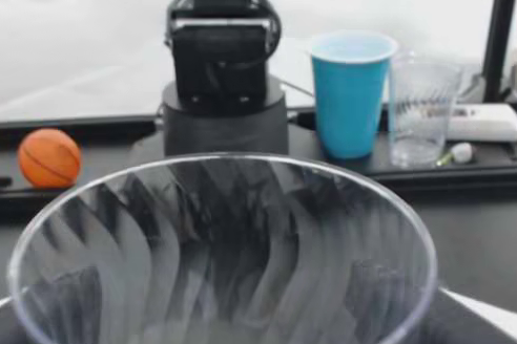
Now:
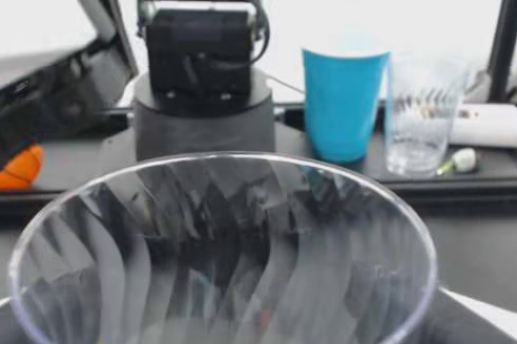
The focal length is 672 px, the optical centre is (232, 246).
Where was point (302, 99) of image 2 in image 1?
[312, 102]
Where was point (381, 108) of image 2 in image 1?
[385, 110]
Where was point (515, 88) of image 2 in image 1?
[508, 89]
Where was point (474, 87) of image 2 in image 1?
[471, 89]
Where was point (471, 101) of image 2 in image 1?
[468, 101]
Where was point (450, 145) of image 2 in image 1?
[447, 140]
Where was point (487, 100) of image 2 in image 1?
[482, 100]
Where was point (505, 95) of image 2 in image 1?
[499, 96]
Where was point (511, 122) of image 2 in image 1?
[504, 119]
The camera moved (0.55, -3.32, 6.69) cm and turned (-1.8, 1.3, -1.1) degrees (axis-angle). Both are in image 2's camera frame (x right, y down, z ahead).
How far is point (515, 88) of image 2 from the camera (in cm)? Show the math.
In image 1: (508, 89)
Lens distortion: small
Corrected for the turn = (508, 89) rotated by (1.8, -1.3, 1.1) degrees = (496, 73)
Shift in x = 496 - 515 = -19 px
Pixels from centre = 496 - 232 = 264 px
Depth = (focal length * move right - pixels from centre * move ahead) / shift = (672 * 0.55 - 264 * 6.69) / (-19) = (369.6 - 1766.16) / (-19) = -1396.56 / (-19) = 73.5 cm
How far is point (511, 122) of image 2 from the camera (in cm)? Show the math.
In image 1: (504, 119)
Lens distortion: small
Corrected for the turn = (504, 119) rotated by (1.8, -1.3, 1.1) degrees = (491, 103)
Shift in x = 491 - 511 = -20 px
Pixels from centre = 491 - 232 = 259 px
Depth = (focal length * move right - pixels from centre * move ahead) / shift = (672 * 0.55 - 259 * 6.69) / (-20) = (369.6 - 1732.71) / (-20) = -1363.11 / (-20) = 68.2 cm
